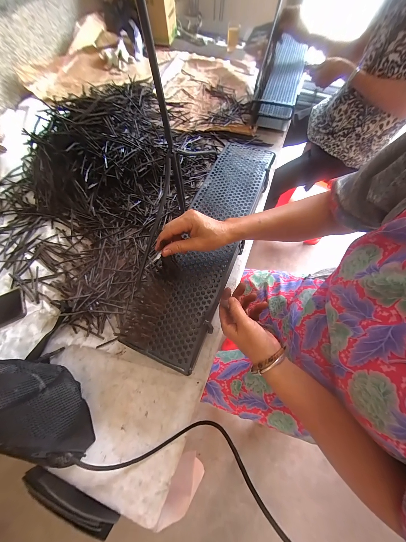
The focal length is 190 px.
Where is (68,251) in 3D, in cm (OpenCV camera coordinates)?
(-35.9, -5.2, 49.4)

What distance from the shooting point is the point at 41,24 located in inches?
30.02

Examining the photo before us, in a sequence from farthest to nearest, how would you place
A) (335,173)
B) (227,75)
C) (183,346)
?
1. (227,75)
2. (335,173)
3. (183,346)

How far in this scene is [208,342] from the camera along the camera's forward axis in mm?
392

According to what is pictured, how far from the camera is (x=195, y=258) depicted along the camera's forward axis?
1.258 ft

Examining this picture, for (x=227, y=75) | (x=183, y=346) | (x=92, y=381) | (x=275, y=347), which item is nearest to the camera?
(x=275, y=347)

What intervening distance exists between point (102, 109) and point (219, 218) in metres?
0.475

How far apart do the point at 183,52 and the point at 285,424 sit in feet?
5.340

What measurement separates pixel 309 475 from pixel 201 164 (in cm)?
127.8

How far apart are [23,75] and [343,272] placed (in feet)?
4.099

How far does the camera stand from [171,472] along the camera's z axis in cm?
31.2

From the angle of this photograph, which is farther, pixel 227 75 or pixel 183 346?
pixel 227 75

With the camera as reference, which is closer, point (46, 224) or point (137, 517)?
point (137, 517)

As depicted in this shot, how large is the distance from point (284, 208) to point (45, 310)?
567 millimetres

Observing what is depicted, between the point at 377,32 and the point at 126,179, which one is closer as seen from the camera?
the point at 126,179

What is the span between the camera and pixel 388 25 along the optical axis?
22.80 inches

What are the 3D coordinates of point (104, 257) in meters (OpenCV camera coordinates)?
(-0.247, -0.034, 0.466)

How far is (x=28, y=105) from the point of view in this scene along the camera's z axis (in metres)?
0.758

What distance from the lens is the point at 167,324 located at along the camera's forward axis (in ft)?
1.095

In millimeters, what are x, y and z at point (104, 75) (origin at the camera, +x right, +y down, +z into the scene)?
(-450, -899, 852)

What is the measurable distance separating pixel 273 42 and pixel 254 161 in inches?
32.50

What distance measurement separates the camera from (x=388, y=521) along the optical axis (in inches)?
8.12

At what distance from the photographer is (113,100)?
0.566m
